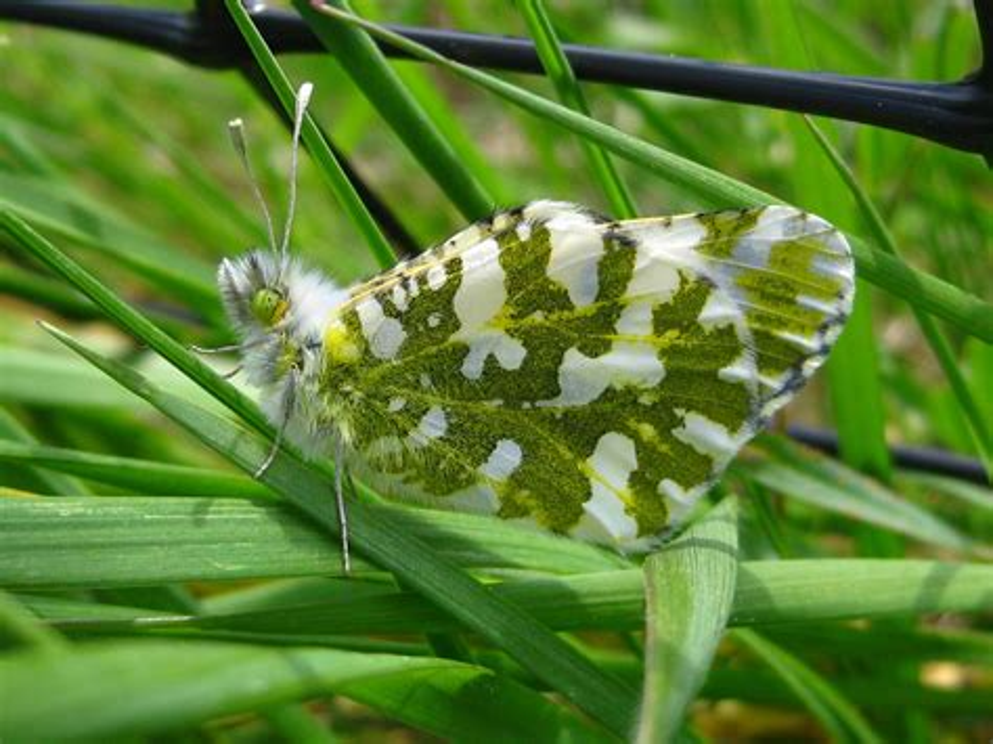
- the butterfly seen at (552,361) z-depth: 3.2 inches
- d(the butterfly seen at (552,361), the blade of grass seen at (399,554)): 0.5 inches
- camera range to the blade of grass seen at (399,554): 2.8 inches
